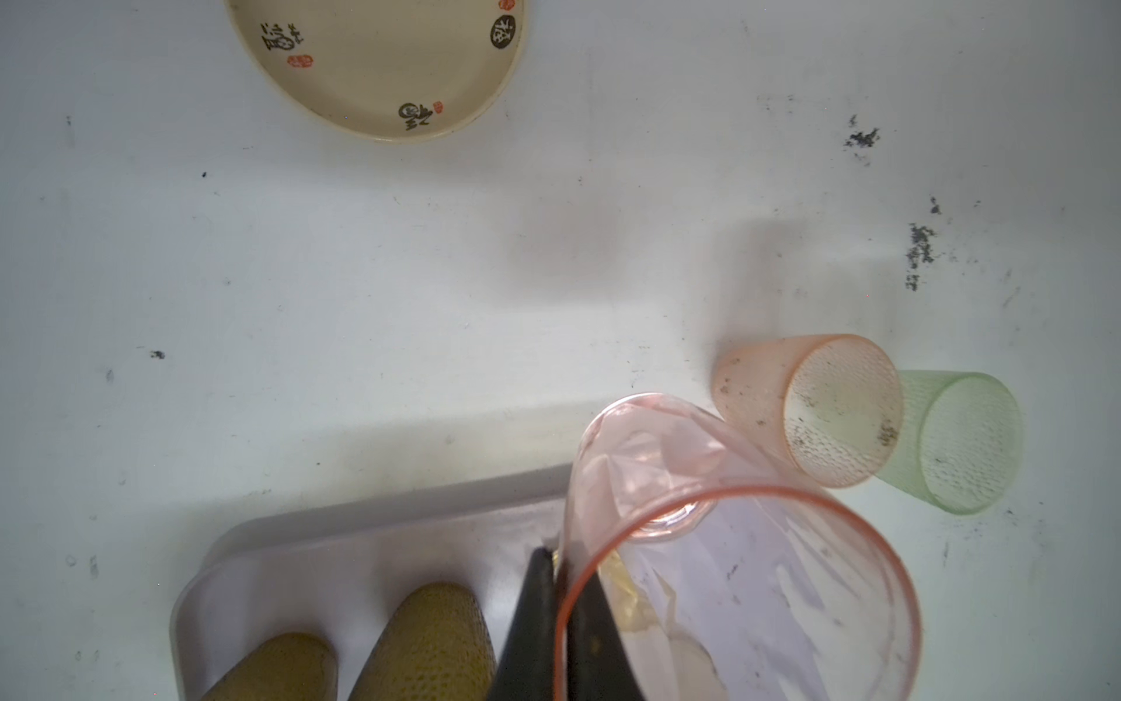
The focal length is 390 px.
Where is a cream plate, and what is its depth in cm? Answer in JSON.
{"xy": [399, 69], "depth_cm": 22.1}
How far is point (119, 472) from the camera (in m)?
0.206
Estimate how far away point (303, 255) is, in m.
0.218
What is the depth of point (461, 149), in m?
0.232
